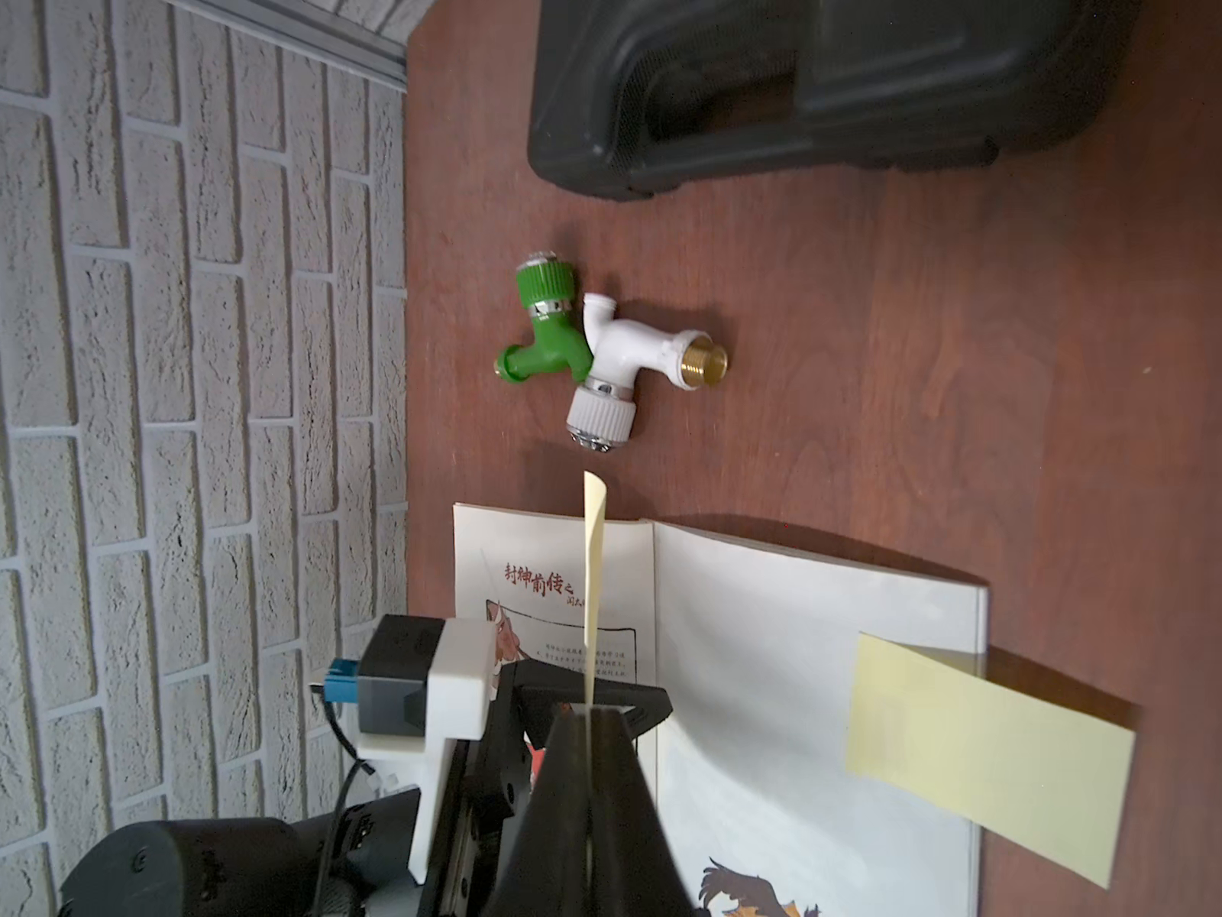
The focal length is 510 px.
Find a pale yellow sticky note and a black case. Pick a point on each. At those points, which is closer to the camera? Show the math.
Pale yellow sticky note: pixel (1016, 762), depth ≈ 17.6 cm
Black case: pixel (680, 90), depth ≈ 23.3 cm
Depths: 17.6 < 23.3
Answer: pale yellow sticky note
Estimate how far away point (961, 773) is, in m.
0.19
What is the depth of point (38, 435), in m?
0.49
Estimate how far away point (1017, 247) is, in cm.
17.1
